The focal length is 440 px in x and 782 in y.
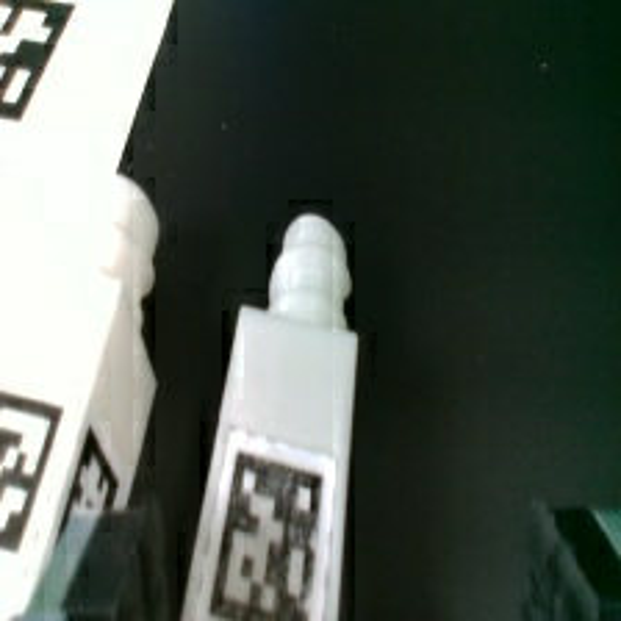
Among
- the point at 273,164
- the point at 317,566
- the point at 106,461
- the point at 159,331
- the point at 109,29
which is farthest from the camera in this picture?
the point at 109,29

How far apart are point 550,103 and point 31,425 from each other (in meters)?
0.193

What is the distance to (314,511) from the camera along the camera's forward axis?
92mm

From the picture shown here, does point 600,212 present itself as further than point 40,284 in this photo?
Yes

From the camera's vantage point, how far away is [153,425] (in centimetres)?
13.3

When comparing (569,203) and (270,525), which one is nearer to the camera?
(270,525)

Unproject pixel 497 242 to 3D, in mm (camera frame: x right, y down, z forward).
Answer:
(66, -13, 158)

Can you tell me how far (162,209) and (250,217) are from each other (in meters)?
0.033

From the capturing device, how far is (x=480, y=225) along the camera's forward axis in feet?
0.526

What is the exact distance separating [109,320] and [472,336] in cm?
10.8

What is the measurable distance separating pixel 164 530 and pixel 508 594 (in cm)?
9.3

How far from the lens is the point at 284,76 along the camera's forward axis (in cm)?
19.0

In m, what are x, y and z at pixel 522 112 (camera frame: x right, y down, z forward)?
(0.086, -0.045, 0.181)

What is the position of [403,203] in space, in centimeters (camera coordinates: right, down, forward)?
(3.3, -2.2, 16.4)

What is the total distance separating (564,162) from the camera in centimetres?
17.1

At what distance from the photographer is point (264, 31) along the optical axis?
201mm

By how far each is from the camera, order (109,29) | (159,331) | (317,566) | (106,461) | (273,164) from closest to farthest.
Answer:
(317,566), (106,461), (159,331), (273,164), (109,29)

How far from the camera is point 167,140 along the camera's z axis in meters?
0.176

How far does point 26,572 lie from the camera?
0.291 ft

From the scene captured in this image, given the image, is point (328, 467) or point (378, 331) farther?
point (378, 331)

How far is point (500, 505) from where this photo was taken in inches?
4.90

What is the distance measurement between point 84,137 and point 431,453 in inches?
5.79

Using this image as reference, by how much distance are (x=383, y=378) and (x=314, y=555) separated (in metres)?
0.056
